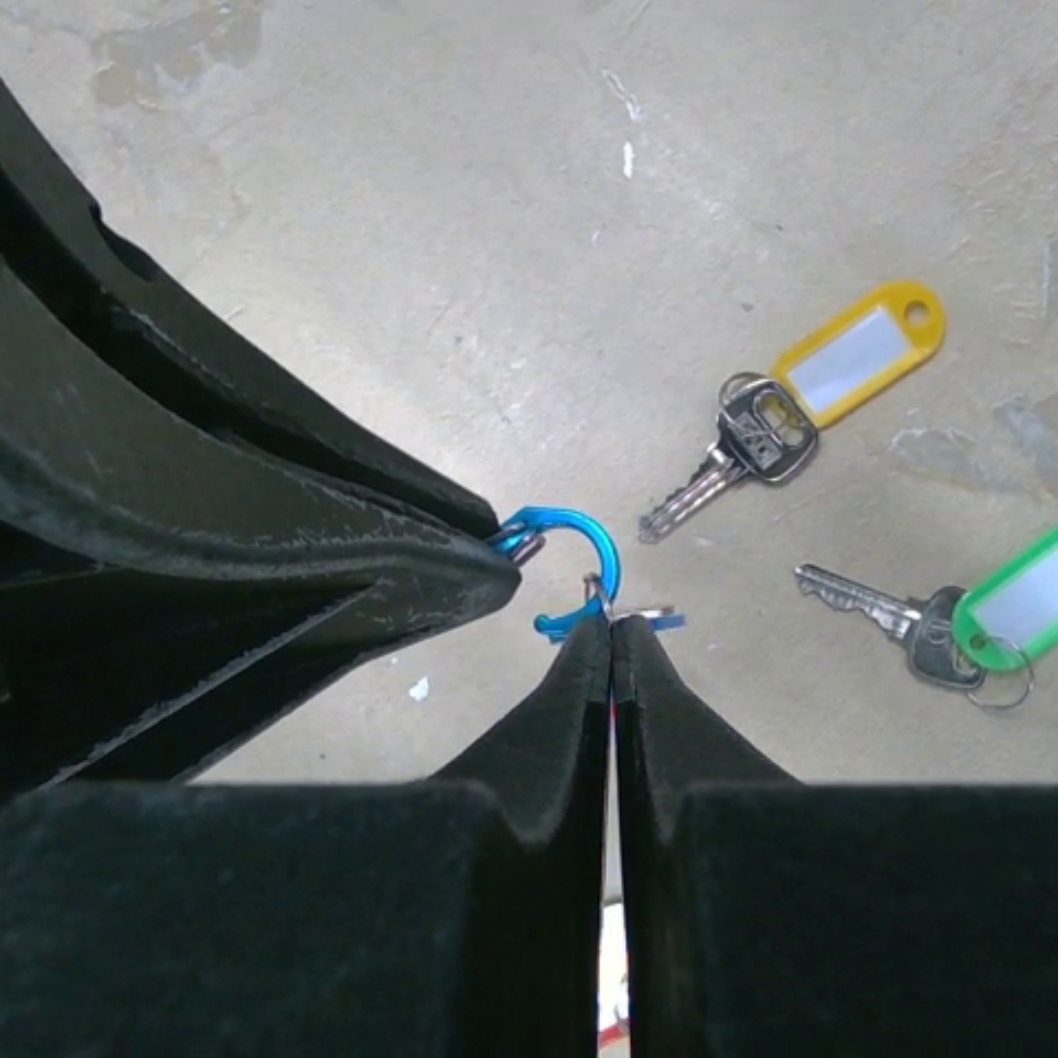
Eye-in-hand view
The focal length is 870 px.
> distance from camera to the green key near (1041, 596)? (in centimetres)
21.3 cm.
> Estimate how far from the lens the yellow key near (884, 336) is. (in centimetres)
22.1 cm.
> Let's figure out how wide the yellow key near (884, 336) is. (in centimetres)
2.1 cm.
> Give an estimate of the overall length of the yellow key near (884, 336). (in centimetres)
4.4 cm.
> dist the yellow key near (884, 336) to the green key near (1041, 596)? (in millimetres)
76 mm.
